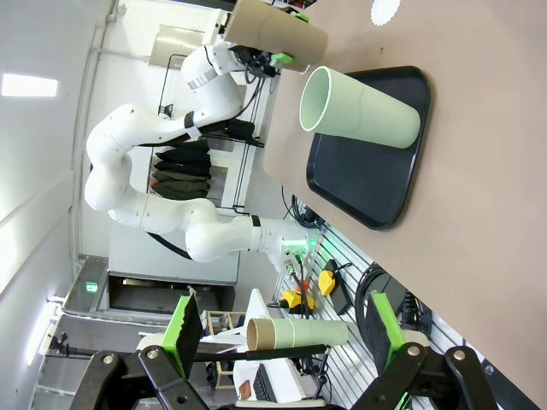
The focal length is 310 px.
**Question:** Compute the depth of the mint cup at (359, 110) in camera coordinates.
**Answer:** 36 centimetres

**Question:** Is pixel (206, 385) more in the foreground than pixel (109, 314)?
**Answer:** yep

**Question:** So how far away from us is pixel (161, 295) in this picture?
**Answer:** 506 centimetres

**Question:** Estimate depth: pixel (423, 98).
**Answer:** 40 centimetres

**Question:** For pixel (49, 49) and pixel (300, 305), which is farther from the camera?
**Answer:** pixel (49, 49)

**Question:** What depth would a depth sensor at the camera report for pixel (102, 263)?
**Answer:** 471 centimetres

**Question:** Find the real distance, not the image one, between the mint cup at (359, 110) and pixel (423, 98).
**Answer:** 13 centimetres

